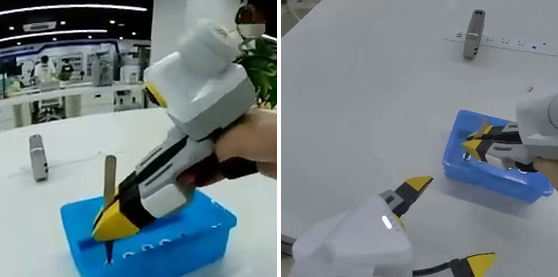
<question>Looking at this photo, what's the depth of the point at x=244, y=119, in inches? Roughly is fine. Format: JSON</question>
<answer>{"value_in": 7}</answer>
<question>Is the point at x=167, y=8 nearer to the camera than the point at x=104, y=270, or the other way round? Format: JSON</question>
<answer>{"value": "point at x=104, y=270"}</answer>
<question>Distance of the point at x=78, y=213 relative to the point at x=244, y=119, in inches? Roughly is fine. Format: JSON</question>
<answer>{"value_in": 8}</answer>
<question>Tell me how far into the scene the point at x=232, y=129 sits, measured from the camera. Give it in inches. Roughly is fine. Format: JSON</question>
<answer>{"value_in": 6}</answer>
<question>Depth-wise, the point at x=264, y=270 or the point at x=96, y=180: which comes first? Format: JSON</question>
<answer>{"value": "point at x=264, y=270"}</answer>
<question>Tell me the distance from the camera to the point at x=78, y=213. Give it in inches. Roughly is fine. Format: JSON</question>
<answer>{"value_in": 11}</answer>
